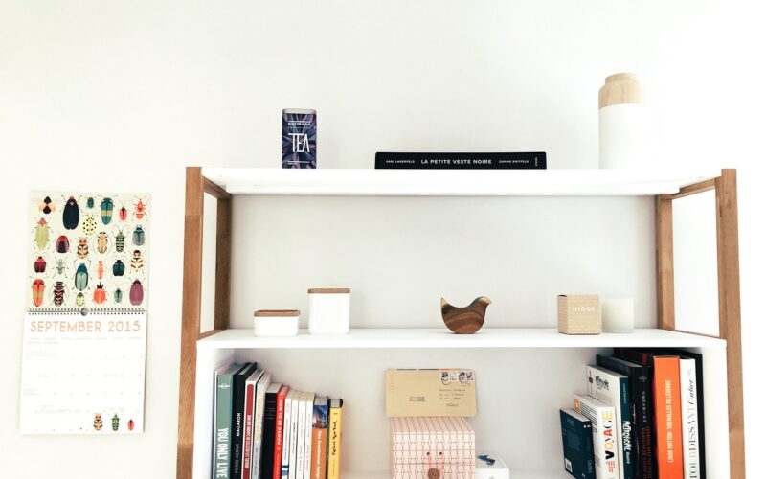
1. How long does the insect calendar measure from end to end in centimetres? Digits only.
59
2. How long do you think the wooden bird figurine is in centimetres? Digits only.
11
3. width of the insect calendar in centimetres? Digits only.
29
